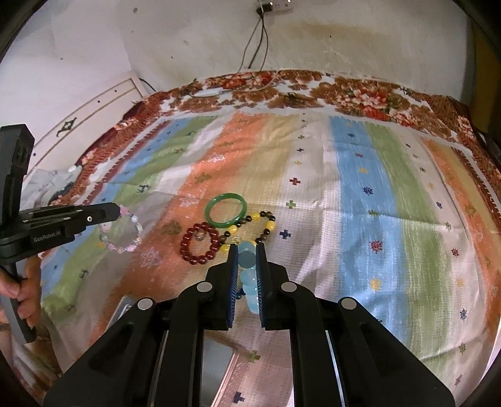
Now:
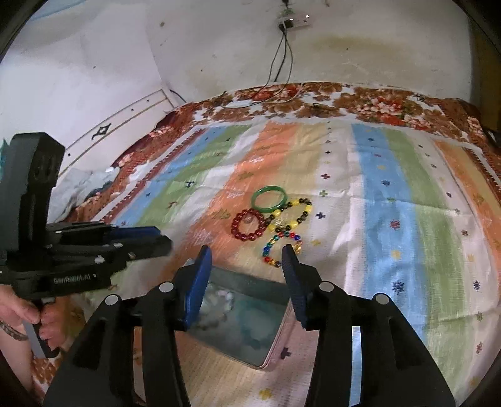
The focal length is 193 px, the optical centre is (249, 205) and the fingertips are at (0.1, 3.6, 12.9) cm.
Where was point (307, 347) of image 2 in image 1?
[262, 395]
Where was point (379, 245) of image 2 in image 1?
[355, 274]
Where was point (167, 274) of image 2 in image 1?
[115, 300]
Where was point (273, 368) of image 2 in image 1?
out of view
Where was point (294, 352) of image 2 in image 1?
[248, 398]
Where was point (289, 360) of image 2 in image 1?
[243, 405]
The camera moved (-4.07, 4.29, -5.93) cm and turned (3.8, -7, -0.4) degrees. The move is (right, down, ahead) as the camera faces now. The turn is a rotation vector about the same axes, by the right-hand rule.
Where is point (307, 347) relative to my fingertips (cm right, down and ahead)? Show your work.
Same point in image 1: (262, 395)
Lens distortion: too large to triangulate
Depth by eye ≈ 17.2 cm
Right of the camera ≈ 6.7 cm
Down from the camera ≈ 16.7 cm
Offset = (right, down, depth) - fingertips = (6.7, 16.7, 17.2) - (0.1, 3.6, 12.9) = (6.6, 13.1, 4.3) cm
Is that point where the fingertips would close? no
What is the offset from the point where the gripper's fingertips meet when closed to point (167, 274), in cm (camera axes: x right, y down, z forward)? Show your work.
Same point in image 1: (115, 300)
Lens distortion: too large to triangulate
Depth by eye ≈ 29.3 cm
Right of the camera ≈ -14.0 cm
Down from the camera ≈ 11.9 cm
Offset = (right, down, depth) - fingertips = (-14.0, 11.9, 29.3) - (0.1, 3.6, 12.9) = (-14.1, 8.3, 16.4) cm
Is that point where the fingertips would close? no
